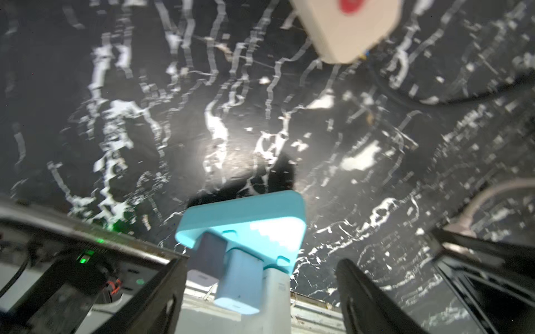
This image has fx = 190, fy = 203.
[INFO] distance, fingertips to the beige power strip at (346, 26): 14.4 cm
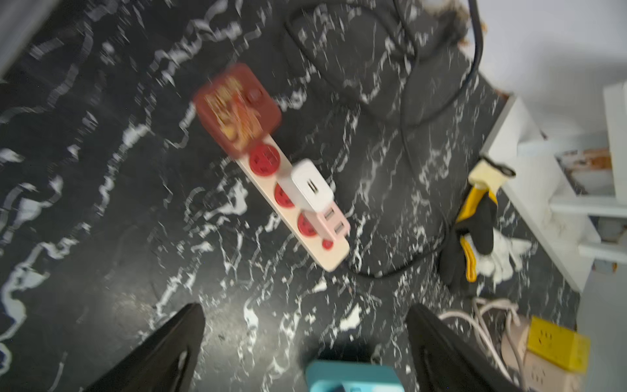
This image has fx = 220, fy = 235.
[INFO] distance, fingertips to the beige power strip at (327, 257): 18.9 cm
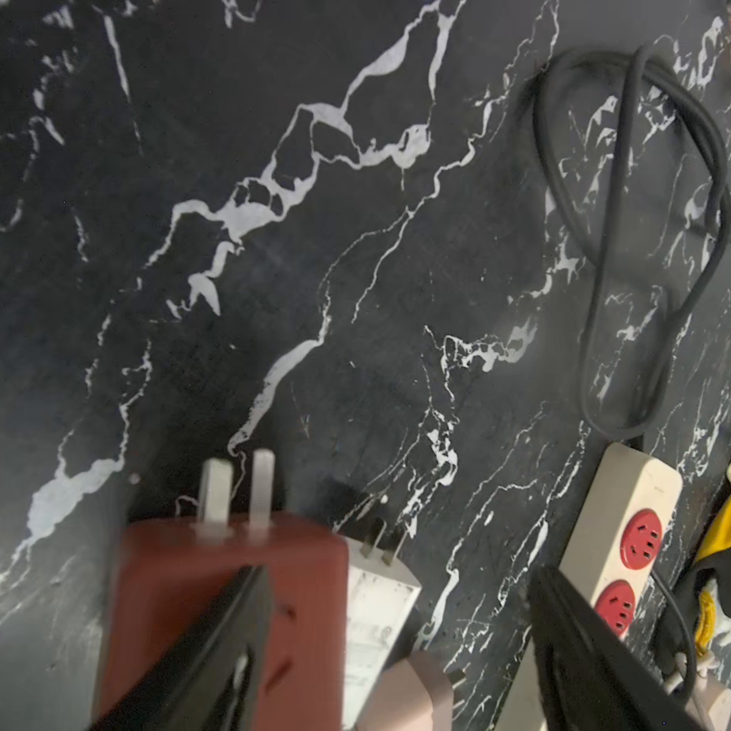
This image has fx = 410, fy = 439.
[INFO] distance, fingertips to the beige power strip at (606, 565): 21.0 cm
